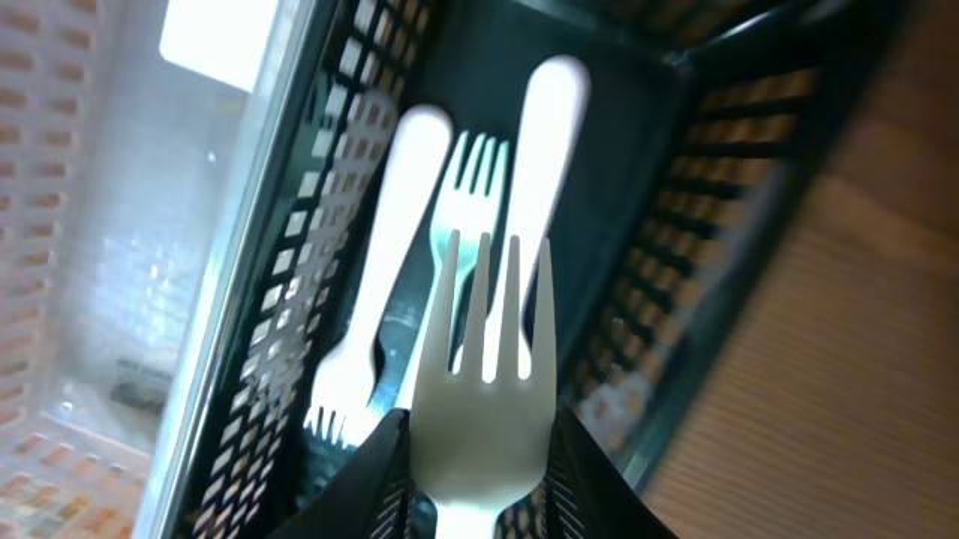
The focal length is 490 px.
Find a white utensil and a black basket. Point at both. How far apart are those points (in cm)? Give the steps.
White utensil: at (481, 421), depth ≈ 9.0 cm
Black basket: at (730, 77), depth ≈ 16.7 cm
Difference across the image ≈ 12.9 cm
Depth difference = 16.7 − 9.0 = 7.7 cm
Straight-line distance = √(difference across the image² + depth difference²) = √(12.9² + 7.7²) = 15.0 cm
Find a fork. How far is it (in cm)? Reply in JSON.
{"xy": [471, 189], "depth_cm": 19.4}
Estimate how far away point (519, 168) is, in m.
0.189
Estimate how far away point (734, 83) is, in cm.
16.4
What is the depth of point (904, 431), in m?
0.214
